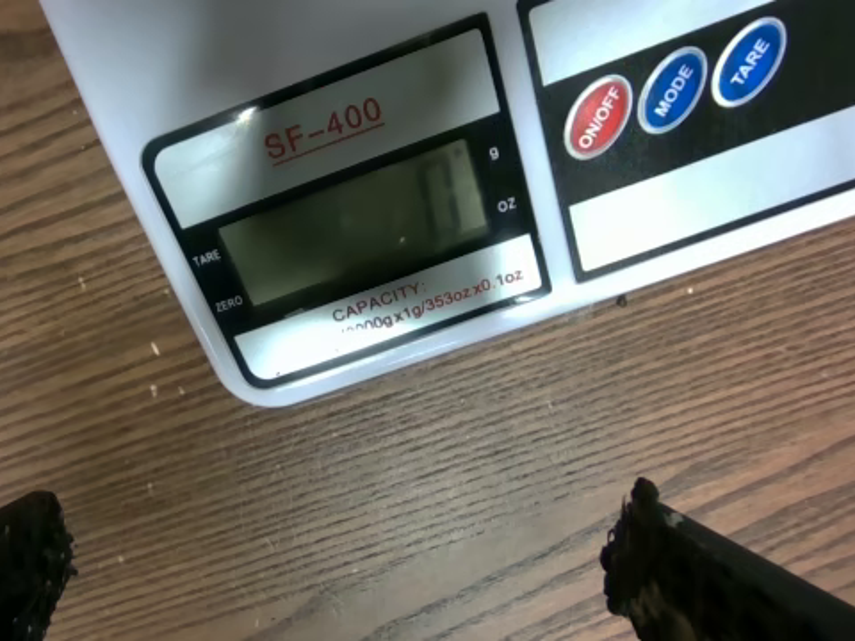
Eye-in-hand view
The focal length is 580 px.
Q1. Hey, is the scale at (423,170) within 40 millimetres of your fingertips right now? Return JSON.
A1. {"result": false}

